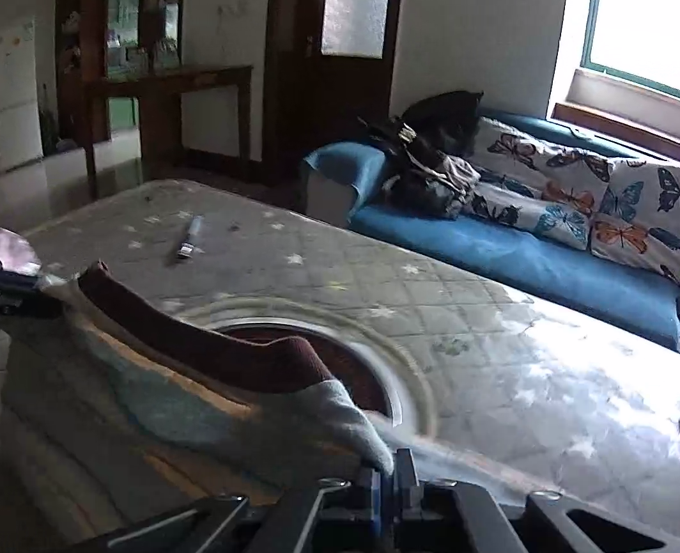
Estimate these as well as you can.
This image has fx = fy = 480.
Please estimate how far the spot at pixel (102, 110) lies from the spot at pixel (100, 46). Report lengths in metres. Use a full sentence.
The distance of the spot at pixel (102, 110) from the spot at pixel (100, 46) is about 0.87 m.
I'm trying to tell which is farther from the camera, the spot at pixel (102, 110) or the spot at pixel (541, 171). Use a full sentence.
From the camera's viewpoint, the farther of the spot at pixel (102, 110) and the spot at pixel (541, 171) is the spot at pixel (102, 110).
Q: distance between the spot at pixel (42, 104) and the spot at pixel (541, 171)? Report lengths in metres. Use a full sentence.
Taking depth into account, the spot at pixel (42, 104) and the spot at pixel (541, 171) are 4.72 m apart.
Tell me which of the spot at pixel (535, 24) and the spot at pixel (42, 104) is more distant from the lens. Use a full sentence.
Between the spot at pixel (535, 24) and the spot at pixel (42, 104), the one lying at greater depth is the spot at pixel (42, 104).
